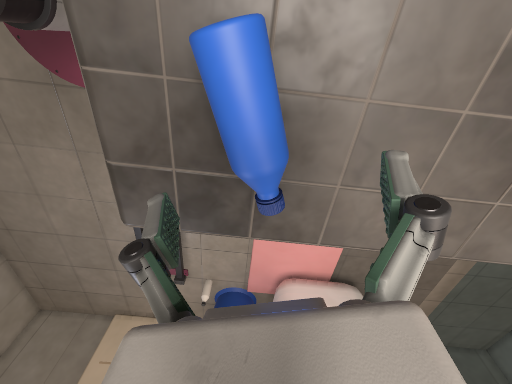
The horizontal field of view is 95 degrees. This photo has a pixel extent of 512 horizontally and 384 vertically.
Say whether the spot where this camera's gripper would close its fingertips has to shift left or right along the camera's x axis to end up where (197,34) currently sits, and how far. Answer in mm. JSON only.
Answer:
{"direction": "left", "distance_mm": 46}

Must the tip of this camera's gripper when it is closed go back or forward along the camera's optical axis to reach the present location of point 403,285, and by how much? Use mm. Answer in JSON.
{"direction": "back", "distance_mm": 81}

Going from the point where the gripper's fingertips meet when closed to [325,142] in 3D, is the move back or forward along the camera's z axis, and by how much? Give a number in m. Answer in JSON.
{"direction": "forward", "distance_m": 0.073}

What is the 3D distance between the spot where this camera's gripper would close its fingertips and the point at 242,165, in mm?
44

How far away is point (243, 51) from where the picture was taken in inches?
5.81

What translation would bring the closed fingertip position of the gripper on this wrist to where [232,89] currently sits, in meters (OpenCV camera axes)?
(-0.025, -0.066, 0.000)

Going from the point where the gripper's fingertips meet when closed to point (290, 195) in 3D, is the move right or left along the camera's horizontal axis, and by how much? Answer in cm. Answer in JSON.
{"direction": "right", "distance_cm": 2.9}

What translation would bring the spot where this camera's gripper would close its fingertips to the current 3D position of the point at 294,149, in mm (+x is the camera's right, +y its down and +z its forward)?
(29, -40, 78)

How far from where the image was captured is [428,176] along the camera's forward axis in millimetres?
247

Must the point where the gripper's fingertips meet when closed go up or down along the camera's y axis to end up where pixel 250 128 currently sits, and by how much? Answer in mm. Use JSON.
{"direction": "up", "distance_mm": 44}

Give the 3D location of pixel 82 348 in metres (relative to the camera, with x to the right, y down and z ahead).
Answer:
(-1.289, 1.163, 1.749)

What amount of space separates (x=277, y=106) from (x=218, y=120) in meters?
0.046

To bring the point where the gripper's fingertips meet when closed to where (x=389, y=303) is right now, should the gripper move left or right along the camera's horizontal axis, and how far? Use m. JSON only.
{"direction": "right", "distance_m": 0.021}

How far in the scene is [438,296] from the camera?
1.670m

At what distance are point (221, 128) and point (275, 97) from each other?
0.047m

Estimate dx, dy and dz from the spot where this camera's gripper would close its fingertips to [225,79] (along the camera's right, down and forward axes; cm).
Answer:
(-3.0, -7.2, -0.3)

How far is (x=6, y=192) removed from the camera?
1.312m

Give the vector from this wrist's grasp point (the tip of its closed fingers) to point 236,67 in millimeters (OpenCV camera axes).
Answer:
(-22, -77, -7)

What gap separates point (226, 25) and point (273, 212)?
0.153 metres

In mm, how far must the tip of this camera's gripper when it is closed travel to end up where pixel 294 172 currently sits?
99
